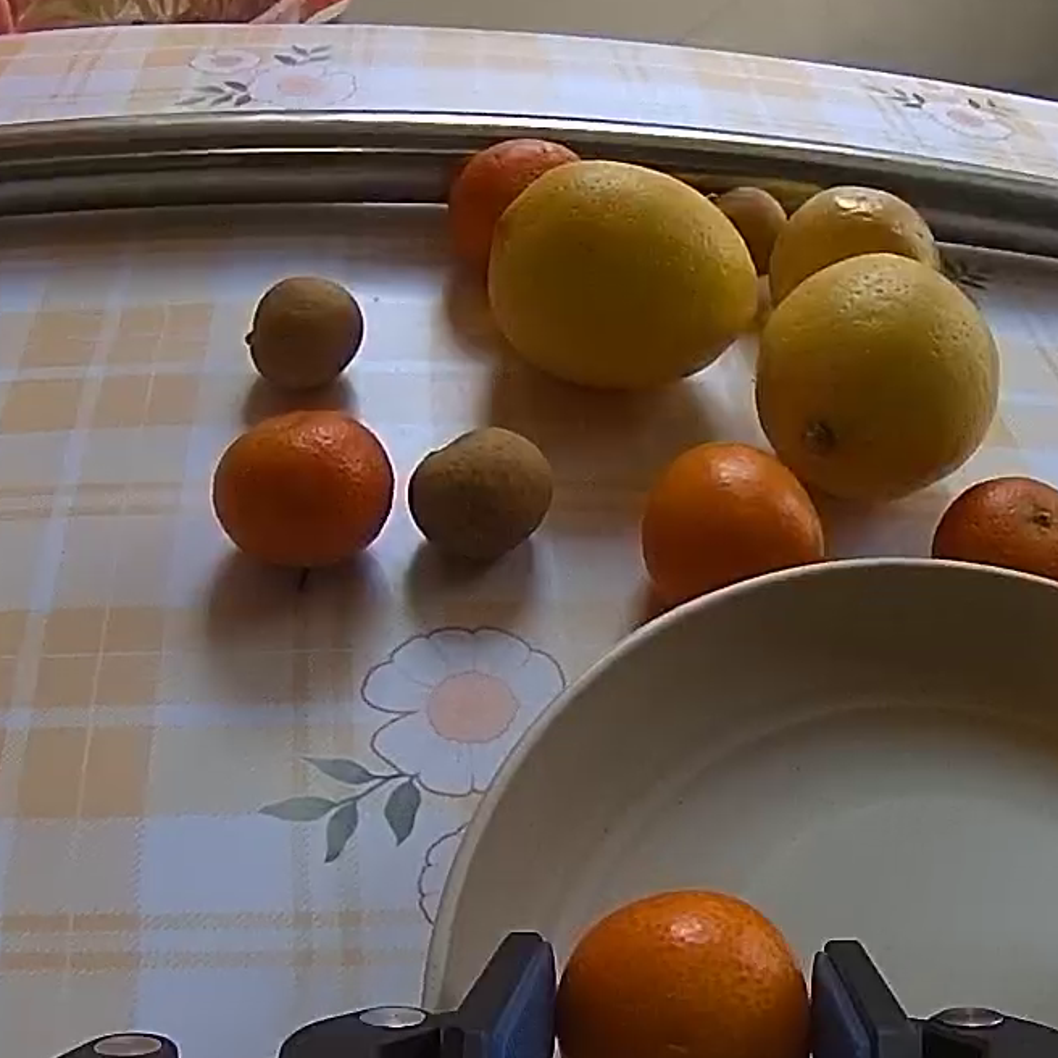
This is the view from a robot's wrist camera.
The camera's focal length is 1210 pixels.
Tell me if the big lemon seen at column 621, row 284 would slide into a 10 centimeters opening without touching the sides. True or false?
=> True.
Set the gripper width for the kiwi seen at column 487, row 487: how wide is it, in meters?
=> About 0.029 meters.
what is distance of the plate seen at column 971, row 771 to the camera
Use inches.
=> Maybe 9.1 inches.
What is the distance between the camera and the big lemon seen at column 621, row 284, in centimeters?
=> Its depth is about 25.7 centimeters.
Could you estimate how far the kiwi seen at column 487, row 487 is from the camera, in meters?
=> 0.234 meters from the camera.
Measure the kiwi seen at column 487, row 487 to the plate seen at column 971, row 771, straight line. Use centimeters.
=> My estimate is 11.0 centimeters.
